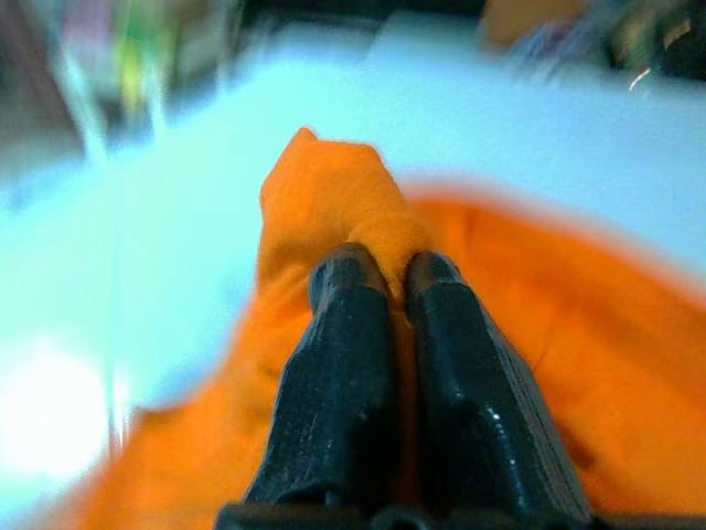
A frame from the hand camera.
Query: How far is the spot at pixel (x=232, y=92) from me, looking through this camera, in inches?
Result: Roughly 21.9 inches from the viewpoint.
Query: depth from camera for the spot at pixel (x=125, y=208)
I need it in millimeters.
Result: The spot at pixel (x=125, y=208) sits about 356 millimeters away.
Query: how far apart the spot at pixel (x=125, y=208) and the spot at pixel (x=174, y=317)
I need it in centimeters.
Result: Close to 13.7 centimeters.
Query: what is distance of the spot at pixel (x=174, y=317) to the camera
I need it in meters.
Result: That's 0.268 meters.
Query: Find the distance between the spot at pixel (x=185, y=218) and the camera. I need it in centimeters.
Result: Roughly 34.6 centimeters.
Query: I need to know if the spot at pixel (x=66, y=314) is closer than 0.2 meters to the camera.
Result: nope
